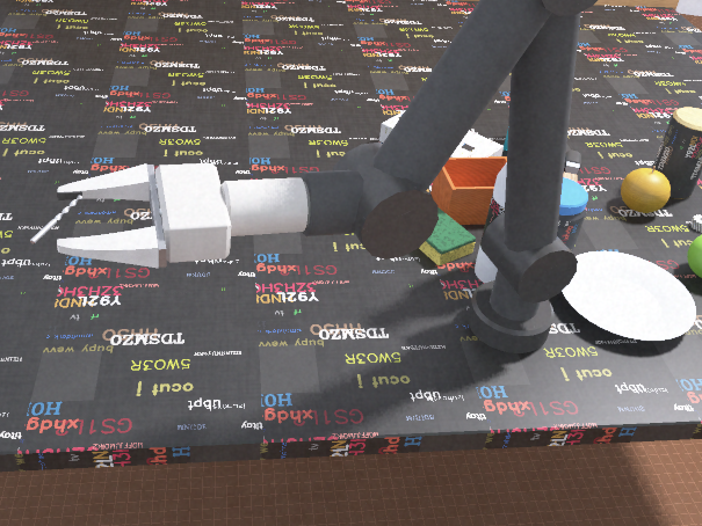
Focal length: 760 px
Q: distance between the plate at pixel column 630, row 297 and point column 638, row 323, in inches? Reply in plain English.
Around 1.9 inches, point to point.

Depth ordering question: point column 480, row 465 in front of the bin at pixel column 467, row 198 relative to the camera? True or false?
false

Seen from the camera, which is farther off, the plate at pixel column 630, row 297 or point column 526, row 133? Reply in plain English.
That's the plate at pixel column 630, row 297.

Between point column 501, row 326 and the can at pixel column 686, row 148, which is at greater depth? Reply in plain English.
The can at pixel column 686, row 148.

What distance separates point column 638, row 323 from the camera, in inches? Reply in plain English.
Close to 36.0 inches.

